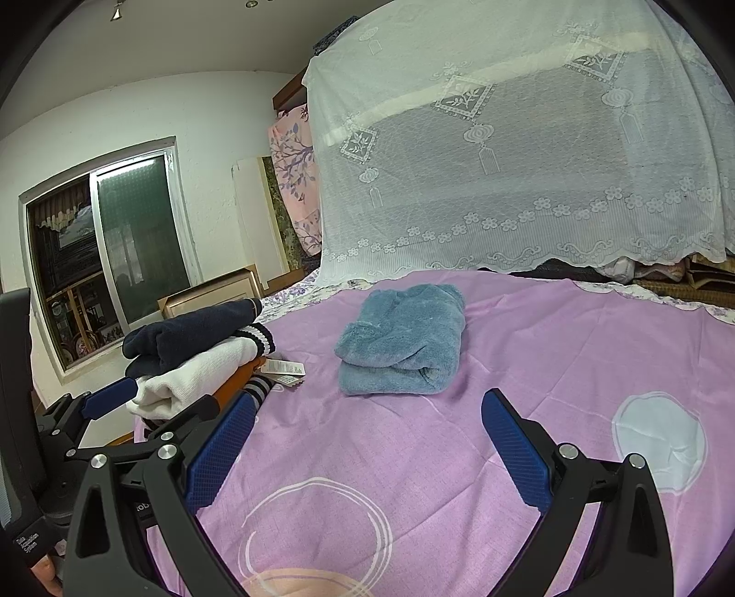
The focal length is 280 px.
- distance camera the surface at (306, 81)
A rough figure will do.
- roughly 107 cm
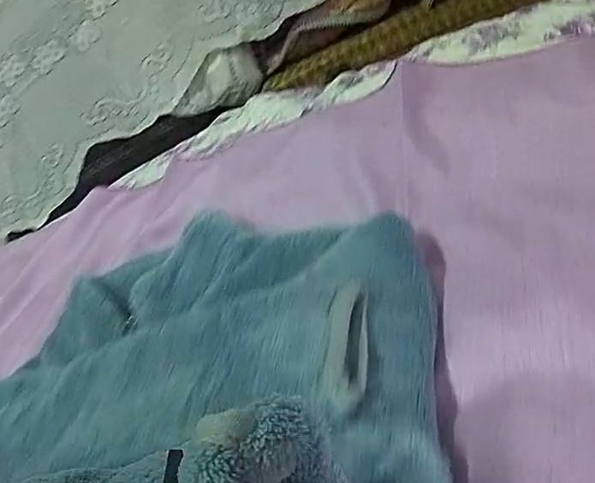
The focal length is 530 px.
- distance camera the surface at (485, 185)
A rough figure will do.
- roughly 27 cm
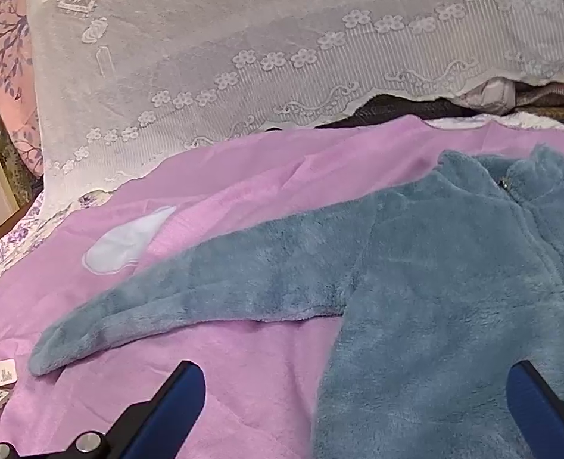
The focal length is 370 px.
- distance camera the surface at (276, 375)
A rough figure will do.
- roughly 21 cm
